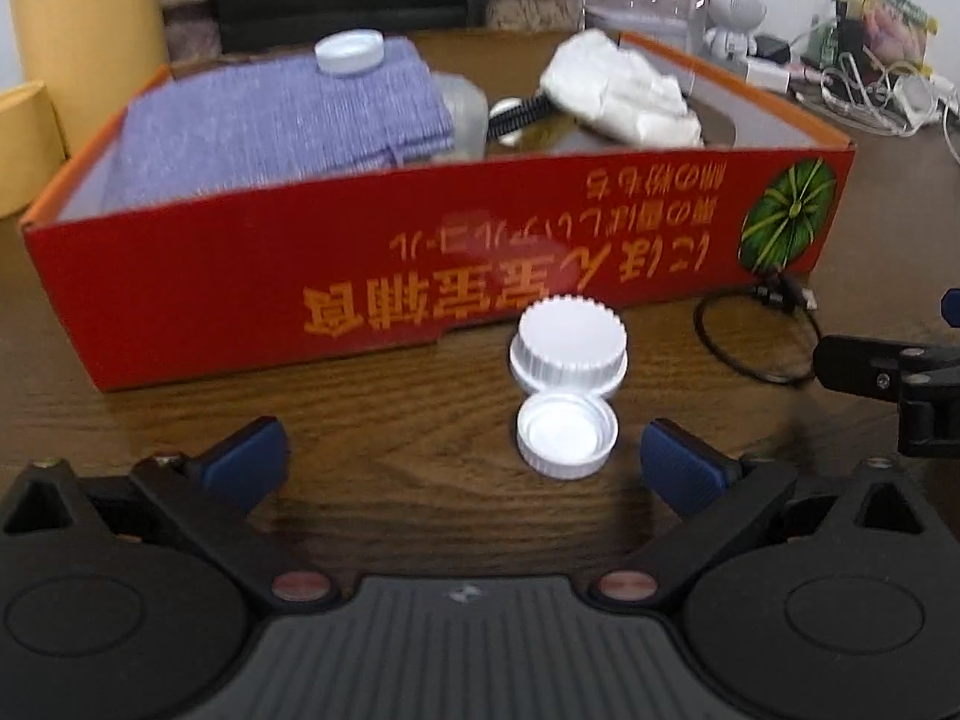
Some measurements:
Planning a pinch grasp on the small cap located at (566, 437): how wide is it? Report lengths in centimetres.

3.0 centimetres

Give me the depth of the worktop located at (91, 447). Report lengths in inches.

6.1 inches

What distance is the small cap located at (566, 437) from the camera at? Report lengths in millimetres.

157 millimetres

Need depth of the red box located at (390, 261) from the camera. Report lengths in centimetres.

17.1 centimetres

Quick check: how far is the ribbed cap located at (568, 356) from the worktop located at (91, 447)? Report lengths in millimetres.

166 millimetres

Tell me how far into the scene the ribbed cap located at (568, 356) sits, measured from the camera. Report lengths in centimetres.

17.4 centimetres

